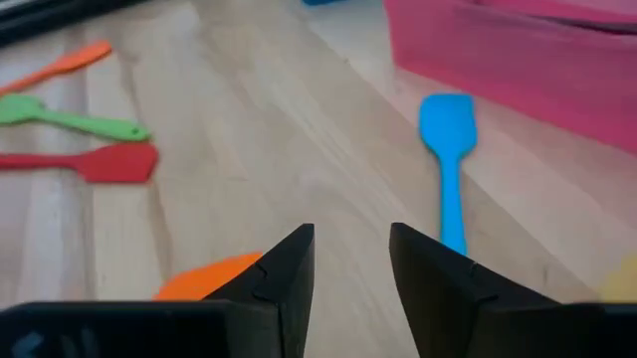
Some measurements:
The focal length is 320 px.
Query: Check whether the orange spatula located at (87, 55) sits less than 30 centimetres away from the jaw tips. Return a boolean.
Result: False
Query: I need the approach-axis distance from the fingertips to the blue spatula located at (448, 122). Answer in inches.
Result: Roughly 5.4 inches
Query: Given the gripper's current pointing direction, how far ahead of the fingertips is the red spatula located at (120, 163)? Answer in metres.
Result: Roughly 0.146 metres
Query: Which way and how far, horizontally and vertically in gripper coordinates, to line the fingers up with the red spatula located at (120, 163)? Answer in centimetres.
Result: Left 16.9 centimetres; down 2.0 centimetres
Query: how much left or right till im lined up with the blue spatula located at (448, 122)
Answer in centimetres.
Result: Right 8.1 centimetres
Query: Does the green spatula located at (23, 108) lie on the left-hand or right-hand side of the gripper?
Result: Left
